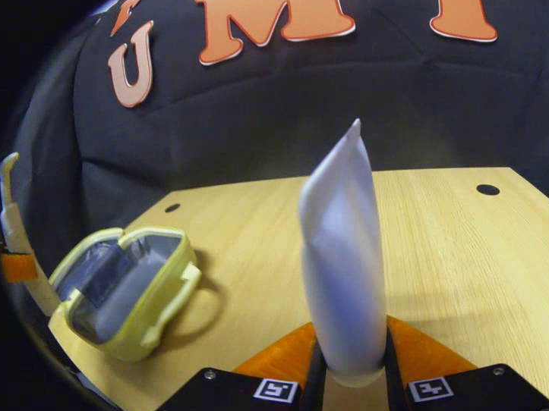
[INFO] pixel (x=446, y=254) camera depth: 28.0 centimetres
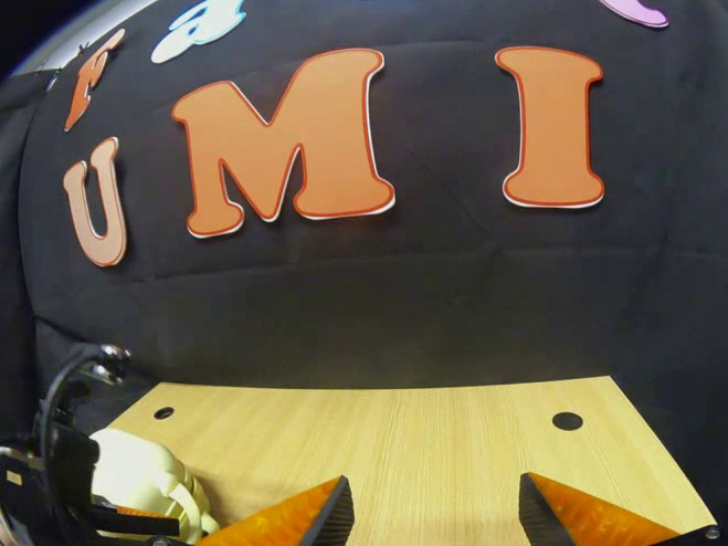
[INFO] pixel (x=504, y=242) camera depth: 51.6 centimetres
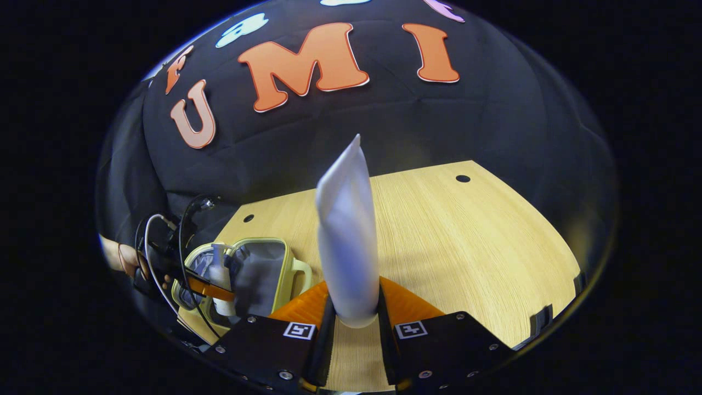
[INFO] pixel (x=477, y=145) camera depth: 56.5 centimetres
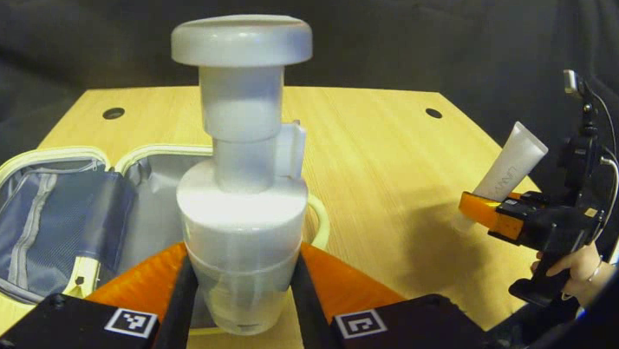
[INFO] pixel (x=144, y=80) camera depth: 58.0 centimetres
